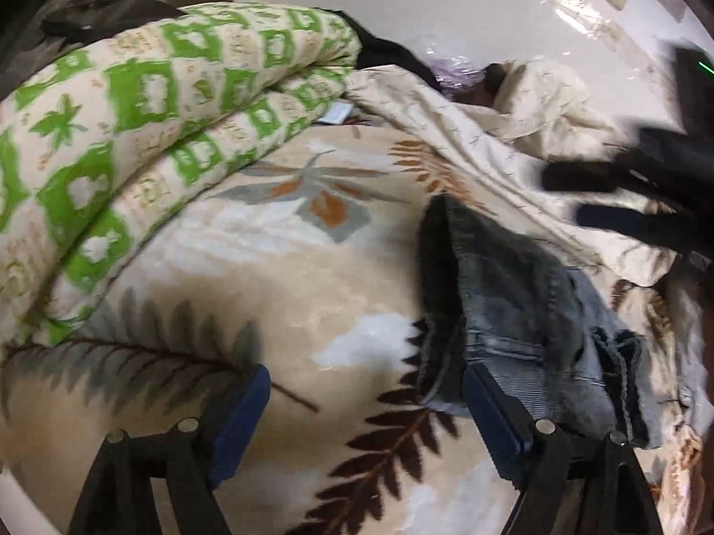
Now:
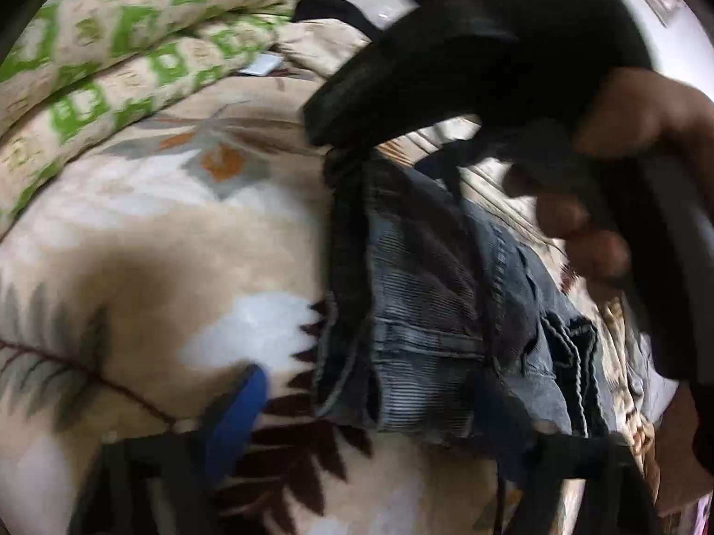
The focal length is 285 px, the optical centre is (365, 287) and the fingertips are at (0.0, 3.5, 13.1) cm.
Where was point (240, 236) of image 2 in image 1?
[357, 271]
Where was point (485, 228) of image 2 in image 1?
[540, 260]
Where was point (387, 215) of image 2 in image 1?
[469, 253]
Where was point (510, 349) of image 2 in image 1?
[563, 357]
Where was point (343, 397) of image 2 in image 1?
[441, 389]
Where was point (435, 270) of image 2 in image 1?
[505, 294]
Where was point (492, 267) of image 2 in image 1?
[547, 291]
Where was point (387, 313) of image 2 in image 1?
[474, 326]
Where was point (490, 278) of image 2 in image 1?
[545, 300]
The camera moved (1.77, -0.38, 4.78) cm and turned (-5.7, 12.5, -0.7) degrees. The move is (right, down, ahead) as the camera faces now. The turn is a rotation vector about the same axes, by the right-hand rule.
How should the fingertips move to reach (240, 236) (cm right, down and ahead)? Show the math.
Same point in image 1: (357, 271)
Lens distortion: too large to triangulate
Estimated depth ≈ 13.6 cm
Right of the camera ≈ -6.5 cm
Down from the camera ≈ -2.6 cm
From the fingertips = (right, down, depth) - fingertips = (-6.5, -2.6, 13.6) - (0.0, 3.5, 13.1) = (-6.5, -6.1, 0.5) cm
Between the fingers? no
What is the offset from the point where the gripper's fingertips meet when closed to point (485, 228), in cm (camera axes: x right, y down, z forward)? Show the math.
Same point in image 1: (540, 260)
Lens distortion: too large to triangulate
Estimated depth ≈ 17.6 cm
Right of the camera ≈ 8.1 cm
Down from the camera ≈ -3.9 cm
From the fingertips = (right, down, depth) - fingertips = (8.1, -3.9, 17.6) - (0.0, 3.5, 13.1) = (8.1, -7.4, 4.5) cm
Between the fingers? no
